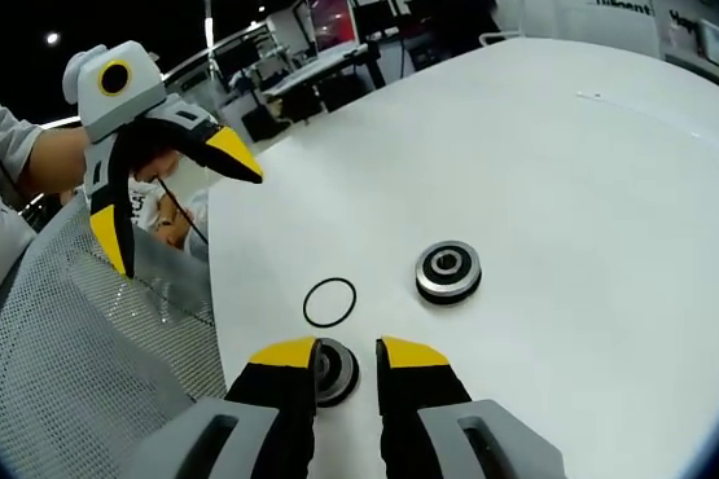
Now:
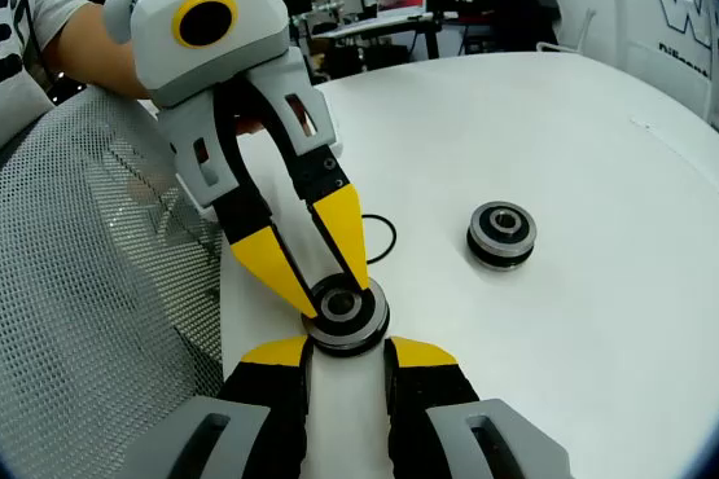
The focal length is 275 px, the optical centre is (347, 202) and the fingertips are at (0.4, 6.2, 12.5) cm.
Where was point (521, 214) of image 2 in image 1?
[462, 249]
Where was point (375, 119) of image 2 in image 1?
[327, 174]
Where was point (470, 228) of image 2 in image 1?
[417, 276]
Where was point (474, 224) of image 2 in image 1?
[419, 273]
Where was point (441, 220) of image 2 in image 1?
[392, 269]
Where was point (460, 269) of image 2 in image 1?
[415, 313]
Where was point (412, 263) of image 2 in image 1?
[371, 316]
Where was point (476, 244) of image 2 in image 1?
[423, 290]
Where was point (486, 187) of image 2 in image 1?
[433, 224]
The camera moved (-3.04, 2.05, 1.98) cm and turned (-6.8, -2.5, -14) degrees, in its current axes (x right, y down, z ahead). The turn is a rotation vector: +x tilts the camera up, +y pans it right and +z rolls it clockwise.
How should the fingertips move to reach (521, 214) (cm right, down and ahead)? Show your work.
In image 1: (462, 249)
Lens distortion: too large to triangulate
Depth by eye ≈ 13.8 cm
Right of the camera ≈ 10.2 cm
Down from the camera ≈ 0.7 cm
Offset = (right, down, depth) - fingertips = (10.2, 0.7, 13.8) - (0.4, 6.2, 12.5) = (9.8, -5.5, 1.3) cm
Between the fingers? no
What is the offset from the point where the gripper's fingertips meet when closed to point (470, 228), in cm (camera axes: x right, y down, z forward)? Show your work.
In image 1: (417, 276)
Lens distortion: too large to triangulate
Depth by eye ≈ 14.3 cm
Right of the camera ≈ 6.9 cm
Down from the camera ≈ 1.5 cm
Offset = (right, down, depth) - fingertips = (6.9, 1.5, 14.3) - (0.4, 6.2, 12.5) = (6.5, -4.7, 1.8) cm
Between the fingers? no
